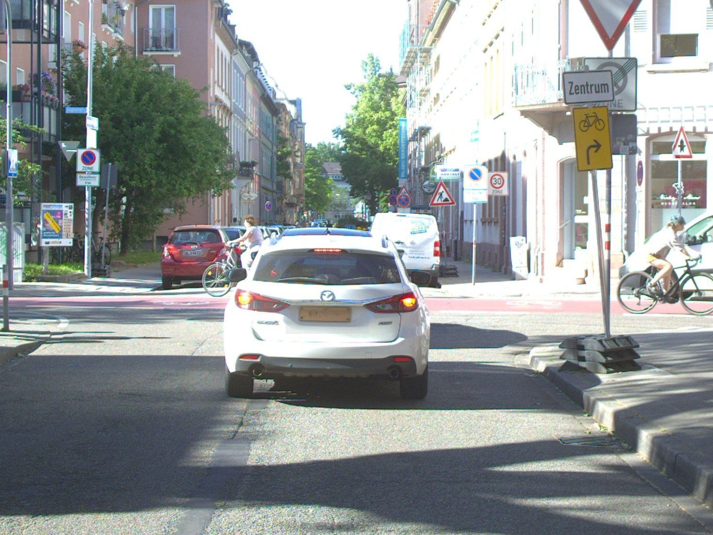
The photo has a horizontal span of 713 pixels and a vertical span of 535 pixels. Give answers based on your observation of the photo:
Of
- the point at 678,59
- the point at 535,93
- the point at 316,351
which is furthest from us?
the point at 535,93

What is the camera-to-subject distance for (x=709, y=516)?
361 inches

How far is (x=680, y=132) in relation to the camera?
37.0m

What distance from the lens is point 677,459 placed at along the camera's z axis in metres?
10.5

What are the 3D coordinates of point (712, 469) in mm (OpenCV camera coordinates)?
(2150, 1208, 9720)

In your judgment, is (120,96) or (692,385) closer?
(692,385)

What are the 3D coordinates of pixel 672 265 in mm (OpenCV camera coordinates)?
(5244, -37, 26709)

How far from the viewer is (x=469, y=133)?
71.6 metres

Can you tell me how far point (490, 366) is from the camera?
1825cm

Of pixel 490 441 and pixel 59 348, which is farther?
pixel 59 348

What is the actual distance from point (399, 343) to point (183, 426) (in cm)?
211

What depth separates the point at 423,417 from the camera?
43.7 feet

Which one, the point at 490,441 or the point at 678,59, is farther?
the point at 678,59

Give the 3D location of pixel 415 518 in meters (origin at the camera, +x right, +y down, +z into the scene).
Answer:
(0.33, 1.36, 8.83)

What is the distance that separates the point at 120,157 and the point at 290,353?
1469 inches

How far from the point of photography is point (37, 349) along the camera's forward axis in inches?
751

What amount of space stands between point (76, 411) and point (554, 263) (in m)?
26.8

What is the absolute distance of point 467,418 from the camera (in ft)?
43.6

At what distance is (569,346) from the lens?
1998 centimetres

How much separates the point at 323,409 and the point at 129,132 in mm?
37838

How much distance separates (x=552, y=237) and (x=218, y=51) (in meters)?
38.5

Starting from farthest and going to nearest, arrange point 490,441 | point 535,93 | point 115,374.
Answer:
point 535,93
point 115,374
point 490,441

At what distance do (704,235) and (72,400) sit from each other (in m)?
19.5
